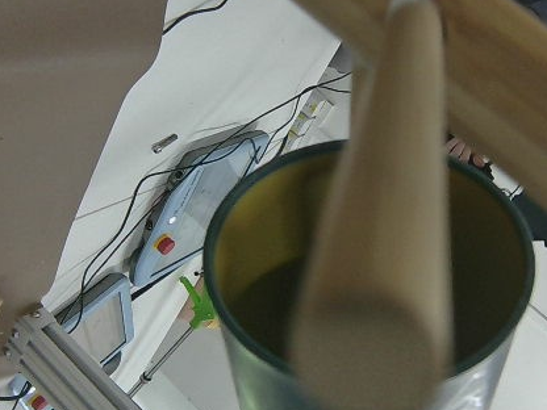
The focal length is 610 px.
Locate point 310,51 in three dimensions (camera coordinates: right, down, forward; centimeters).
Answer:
(6.6, -26.9, 106.3)

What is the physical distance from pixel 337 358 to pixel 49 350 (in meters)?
0.613

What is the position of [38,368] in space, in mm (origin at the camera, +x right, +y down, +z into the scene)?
(-236, 165, 651)

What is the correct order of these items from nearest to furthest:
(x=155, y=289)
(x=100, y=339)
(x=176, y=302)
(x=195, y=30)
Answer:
(x=195, y=30) < (x=100, y=339) < (x=155, y=289) < (x=176, y=302)

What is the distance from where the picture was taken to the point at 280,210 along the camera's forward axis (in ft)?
0.566

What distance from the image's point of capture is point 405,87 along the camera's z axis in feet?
0.405

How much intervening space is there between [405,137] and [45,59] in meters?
0.363

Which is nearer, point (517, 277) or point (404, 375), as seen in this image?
point (404, 375)

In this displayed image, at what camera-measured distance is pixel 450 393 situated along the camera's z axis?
4.87 inches

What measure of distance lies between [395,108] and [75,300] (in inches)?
38.45

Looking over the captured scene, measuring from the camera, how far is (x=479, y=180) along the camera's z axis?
157 mm

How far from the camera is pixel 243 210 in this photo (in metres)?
0.161

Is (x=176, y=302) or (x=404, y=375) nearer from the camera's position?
(x=404, y=375)

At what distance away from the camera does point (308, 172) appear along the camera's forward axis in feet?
0.553

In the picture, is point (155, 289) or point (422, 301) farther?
point (155, 289)

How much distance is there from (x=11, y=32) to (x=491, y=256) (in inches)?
12.90

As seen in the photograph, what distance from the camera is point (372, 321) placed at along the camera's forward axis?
0.087 m

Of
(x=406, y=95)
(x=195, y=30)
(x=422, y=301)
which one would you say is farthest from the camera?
(x=195, y=30)

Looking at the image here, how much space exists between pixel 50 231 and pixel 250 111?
0.521 metres

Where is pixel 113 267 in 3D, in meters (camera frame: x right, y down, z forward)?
(-0.265, 0.103, 1.057)

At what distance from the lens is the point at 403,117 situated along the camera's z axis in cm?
11.5

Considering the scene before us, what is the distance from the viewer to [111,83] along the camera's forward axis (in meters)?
0.490

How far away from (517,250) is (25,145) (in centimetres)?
40.3
